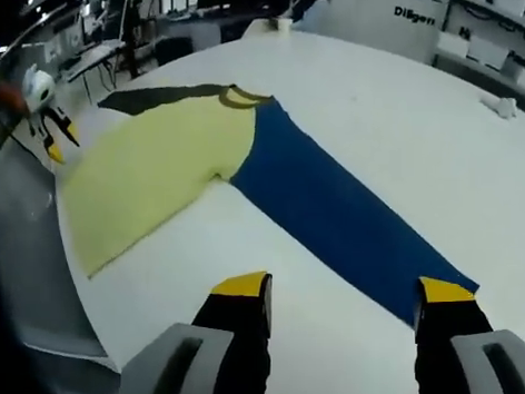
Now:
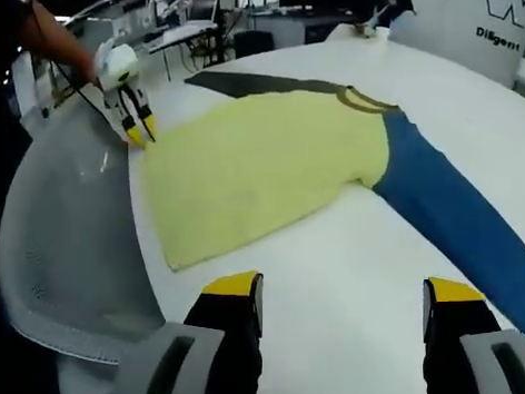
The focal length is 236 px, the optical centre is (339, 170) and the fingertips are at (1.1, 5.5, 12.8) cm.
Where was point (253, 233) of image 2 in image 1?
[139, 235]
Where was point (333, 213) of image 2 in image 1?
[197, 209]
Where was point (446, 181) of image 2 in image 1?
[309, 164]
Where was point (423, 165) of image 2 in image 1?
[286, 151]
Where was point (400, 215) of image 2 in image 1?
[254, 203]
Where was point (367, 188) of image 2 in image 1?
[225, 182]
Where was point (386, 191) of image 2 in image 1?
[241, 183]
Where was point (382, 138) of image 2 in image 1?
[249, 131]
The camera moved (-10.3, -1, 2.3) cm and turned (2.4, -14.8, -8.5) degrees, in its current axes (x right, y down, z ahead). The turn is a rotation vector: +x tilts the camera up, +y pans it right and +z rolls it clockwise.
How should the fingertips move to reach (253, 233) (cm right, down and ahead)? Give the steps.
In image 1: (139, 235)
Lens distortion: too large to triangulate
Depth ~ 22.0 cm
Right of the camera ~ -8.7 cm
Down from the camera ~ 6.3 cm
Offset = (right, down, depth) - fingertips = (-8.7, 6.3, 22.0) - (1.1, 5.5, 12.8) = (-9.8, 0.8, 9.2) cm
Between the fingers? no
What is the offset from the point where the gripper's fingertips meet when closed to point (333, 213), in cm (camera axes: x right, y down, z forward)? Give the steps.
In image 1: (197, 209)
Lens distortion: too large to triangulate
Depth ~ 24.8 cm
Right of the camera = (x - centre x) * depth / focal length = (333 - 339) * 24.8 / 236 = -0.6 cm
Down from the camera = (y - centre y) * depth / focal length = (213 - 170) * 24.8 / 236 = 4.5 cm
Offset = (right, down, depth) - fingertips = (-0.6, 4.5, 24.8) - (1.1, 5.5, 12.8) = (-1.7, -1.0, 12.0) cm
Between the fingers? no
